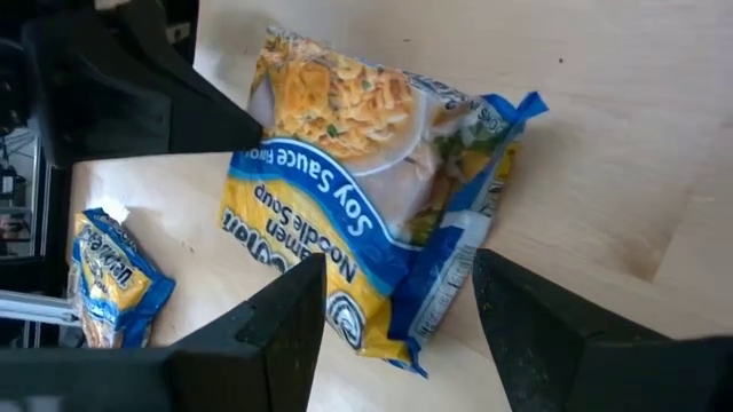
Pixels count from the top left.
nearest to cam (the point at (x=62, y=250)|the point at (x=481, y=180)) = the point at (x=481, y=180)
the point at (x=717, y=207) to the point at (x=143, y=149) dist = 0.20 metres
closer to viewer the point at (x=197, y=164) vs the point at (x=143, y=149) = the point at (x=143, y=149)
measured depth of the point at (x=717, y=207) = 0.09 metres
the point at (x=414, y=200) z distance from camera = 0.12 metres
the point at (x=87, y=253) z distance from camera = 0.31 metres
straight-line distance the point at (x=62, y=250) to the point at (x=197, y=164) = 0.33 metres
